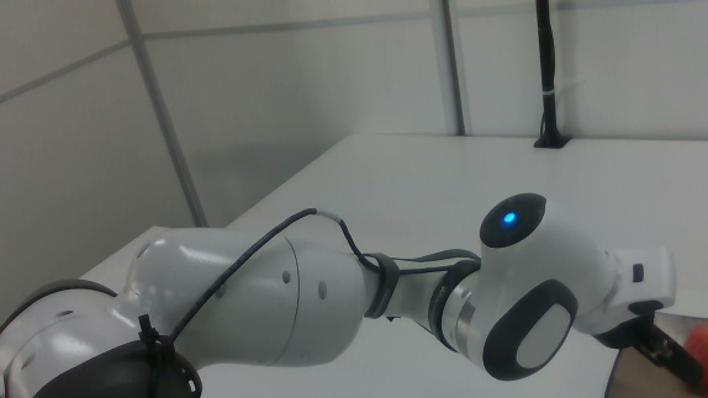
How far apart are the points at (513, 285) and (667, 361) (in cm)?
22.7
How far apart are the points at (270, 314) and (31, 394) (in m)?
0.170
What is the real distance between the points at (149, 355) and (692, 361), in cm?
58.5
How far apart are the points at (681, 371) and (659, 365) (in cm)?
3.4
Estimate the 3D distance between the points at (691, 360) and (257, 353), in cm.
49.6
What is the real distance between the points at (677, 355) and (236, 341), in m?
0.495
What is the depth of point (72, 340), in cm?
51.9
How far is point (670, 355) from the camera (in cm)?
80.9
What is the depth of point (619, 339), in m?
0.817
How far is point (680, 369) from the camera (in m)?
0.821
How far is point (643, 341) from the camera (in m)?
0.827
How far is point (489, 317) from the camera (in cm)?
71.2
